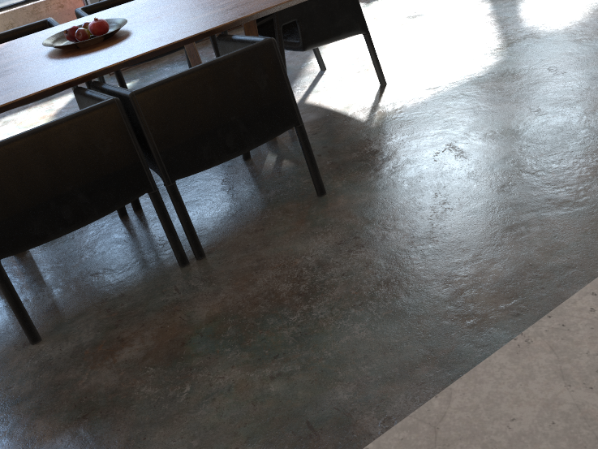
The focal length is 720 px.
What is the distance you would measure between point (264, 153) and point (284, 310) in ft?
4.90

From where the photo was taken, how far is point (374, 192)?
330cm

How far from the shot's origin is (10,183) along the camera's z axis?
2.71 metres

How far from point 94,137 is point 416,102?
199 centimetres

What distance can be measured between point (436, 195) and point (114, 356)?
59.2 inches

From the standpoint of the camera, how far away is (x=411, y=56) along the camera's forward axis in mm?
4866

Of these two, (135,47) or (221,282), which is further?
(135,47)

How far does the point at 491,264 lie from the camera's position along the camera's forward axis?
2.62 metres

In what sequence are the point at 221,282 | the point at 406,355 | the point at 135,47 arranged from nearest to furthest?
the point at 406,355, the point at 221,282, the point at 135,47

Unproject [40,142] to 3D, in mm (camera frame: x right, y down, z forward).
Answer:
(-958, -304, 2746)

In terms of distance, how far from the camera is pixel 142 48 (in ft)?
11.1

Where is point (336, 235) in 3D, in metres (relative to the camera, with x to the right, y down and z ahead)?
(0.16, 0.05, 3.04)

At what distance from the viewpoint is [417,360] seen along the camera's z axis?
2258 mm

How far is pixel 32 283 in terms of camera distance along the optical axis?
3.27m

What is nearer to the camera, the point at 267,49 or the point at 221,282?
the point at 221,282

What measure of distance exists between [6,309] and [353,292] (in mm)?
1518

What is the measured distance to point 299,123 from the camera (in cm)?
327

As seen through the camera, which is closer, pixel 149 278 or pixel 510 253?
pixel 510 253

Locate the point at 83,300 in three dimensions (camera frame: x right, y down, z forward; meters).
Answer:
(-0.89, 0.32, 3.04)

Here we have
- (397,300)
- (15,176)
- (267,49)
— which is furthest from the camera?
(267,49)

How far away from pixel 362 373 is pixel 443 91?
2391 mm

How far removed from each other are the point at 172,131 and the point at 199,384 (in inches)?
43.0

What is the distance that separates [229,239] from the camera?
10.6 ft
